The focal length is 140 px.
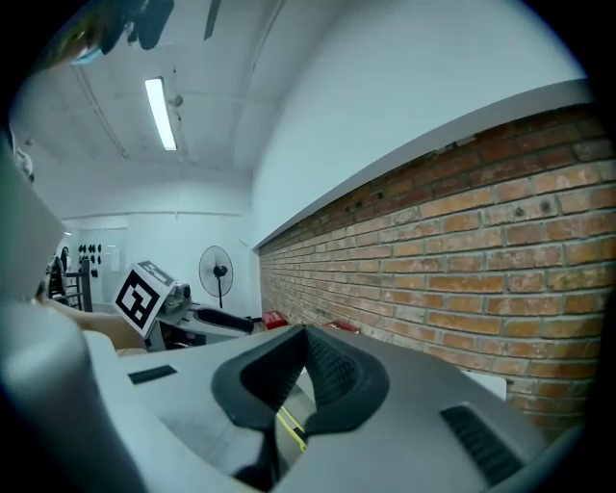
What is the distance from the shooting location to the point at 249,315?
2470mm

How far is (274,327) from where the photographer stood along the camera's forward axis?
4.318 feet

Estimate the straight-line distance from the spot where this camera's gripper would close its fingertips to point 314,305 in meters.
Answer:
0.907

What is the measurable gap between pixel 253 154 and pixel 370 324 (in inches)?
116.46

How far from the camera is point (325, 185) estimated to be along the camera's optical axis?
624mm

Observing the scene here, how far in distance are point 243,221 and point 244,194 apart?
0.582 meters

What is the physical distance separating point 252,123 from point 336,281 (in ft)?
7.709

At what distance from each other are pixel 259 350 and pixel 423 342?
563 mm

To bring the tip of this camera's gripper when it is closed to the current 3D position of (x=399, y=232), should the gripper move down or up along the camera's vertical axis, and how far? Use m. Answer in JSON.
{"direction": "up", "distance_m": 0.111}

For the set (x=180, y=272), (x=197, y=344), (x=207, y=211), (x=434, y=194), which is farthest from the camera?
(x=207, y=211)

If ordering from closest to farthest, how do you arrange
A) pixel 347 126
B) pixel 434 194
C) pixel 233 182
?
pixel 434 194
pixel 347 126
pixel 233 182

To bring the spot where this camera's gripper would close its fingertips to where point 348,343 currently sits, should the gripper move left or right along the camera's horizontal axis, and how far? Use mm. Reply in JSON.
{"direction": "right", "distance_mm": 32}

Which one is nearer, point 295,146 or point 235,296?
point 295,146

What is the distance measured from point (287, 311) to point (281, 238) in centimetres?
76.0

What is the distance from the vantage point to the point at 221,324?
0.679 ft

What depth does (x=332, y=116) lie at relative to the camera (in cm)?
55.8

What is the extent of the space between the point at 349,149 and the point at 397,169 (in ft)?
0.651

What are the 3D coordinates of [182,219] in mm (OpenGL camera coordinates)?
(-2251, 534, -2106)

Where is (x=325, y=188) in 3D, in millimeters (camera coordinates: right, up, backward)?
(80, 273, -624)

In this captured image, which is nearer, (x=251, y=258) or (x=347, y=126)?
(x=347, y=126)

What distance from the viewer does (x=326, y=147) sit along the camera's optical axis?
0.608 m

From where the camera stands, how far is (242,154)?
88.16 inches

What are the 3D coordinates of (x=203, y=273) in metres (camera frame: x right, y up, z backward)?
(-1.578, -0.380, -1.910)

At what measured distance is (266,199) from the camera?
160.4cm

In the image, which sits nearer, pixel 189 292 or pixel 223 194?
pixel 189 292

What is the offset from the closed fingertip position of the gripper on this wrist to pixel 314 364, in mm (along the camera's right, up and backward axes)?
(12, -32, 16)

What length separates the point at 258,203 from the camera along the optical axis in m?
1.997
